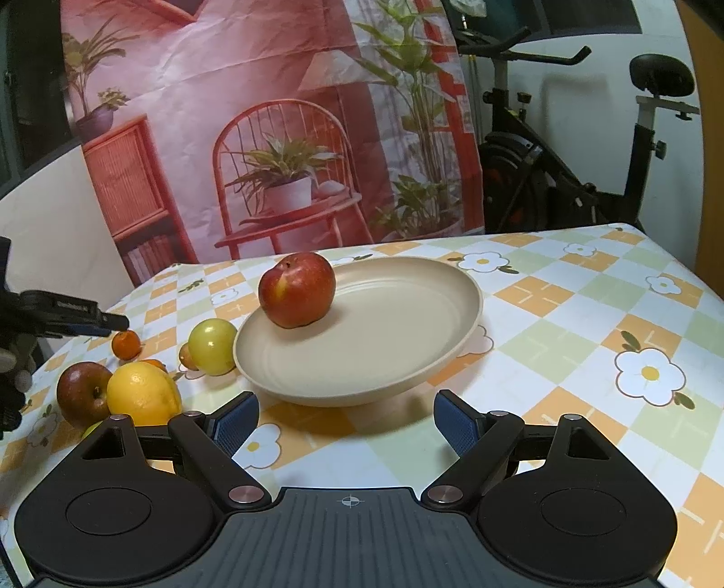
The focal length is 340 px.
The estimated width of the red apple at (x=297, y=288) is seven centimetres.
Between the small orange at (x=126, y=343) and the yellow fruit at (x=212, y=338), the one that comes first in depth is the yellow fruit.
